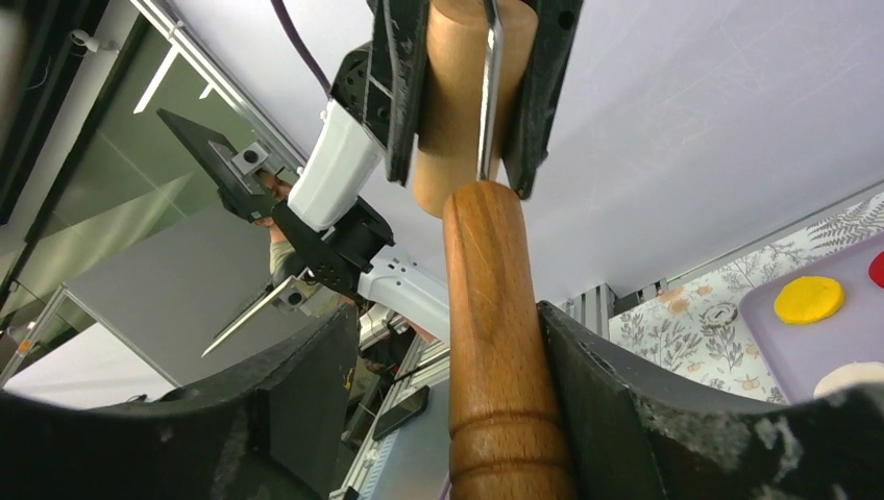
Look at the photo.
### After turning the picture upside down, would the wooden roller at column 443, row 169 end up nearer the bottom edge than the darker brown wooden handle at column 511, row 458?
yes

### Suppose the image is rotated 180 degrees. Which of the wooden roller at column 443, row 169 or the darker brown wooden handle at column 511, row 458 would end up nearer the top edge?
the darker brown wooden handle

